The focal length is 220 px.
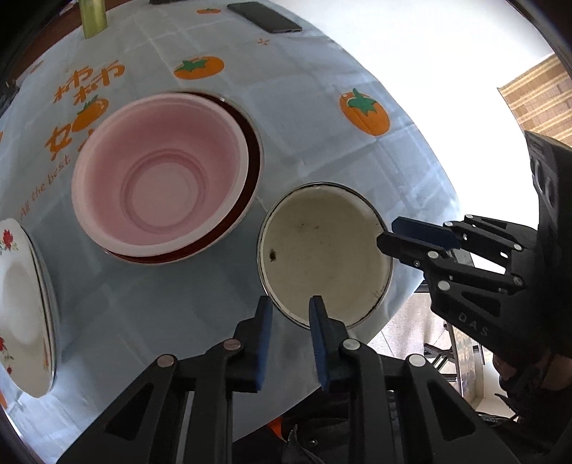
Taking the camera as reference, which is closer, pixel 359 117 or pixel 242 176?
pixel 242 176

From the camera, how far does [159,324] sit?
14.9cm

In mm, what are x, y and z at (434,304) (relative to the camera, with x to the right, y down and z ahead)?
(78, 31, 95)

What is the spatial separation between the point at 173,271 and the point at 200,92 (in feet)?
0.463

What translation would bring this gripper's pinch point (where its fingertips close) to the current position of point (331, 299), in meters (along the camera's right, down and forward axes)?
(0.036, 0.010, 0.046)

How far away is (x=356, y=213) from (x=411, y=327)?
1339mm

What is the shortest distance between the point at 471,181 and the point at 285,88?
50.7cm

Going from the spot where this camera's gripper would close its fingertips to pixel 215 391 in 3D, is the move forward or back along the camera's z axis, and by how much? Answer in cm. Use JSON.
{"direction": "back", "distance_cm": 7.6}

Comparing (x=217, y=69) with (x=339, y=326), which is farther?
(x=217, y=69)

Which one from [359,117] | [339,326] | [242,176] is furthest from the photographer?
[359,117]

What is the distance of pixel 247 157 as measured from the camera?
12.5 centimetres

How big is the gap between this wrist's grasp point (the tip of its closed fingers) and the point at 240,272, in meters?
0.060

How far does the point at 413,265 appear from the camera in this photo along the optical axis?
0.433ft

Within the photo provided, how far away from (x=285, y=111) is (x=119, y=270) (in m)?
0.227

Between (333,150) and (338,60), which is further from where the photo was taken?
(338,60)

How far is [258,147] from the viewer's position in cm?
12.9

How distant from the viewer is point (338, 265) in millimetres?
186

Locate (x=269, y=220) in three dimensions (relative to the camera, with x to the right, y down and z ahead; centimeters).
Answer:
(-1.3, -1.7, 14.4)

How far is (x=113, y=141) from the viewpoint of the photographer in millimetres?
105

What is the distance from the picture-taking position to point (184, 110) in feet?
0.405

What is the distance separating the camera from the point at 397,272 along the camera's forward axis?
220 mm

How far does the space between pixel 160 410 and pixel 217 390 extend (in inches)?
0.81

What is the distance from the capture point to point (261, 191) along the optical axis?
188 millimetres

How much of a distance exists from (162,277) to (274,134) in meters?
0.170

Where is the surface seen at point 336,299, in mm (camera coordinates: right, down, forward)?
(40, 44, 175)

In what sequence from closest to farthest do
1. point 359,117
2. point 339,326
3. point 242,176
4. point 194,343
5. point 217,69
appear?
point 339,326, point 242,176, point 194,343, point 217,69, point 359,117

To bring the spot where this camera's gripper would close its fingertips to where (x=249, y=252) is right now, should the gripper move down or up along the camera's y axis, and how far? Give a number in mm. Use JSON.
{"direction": "up", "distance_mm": 30}
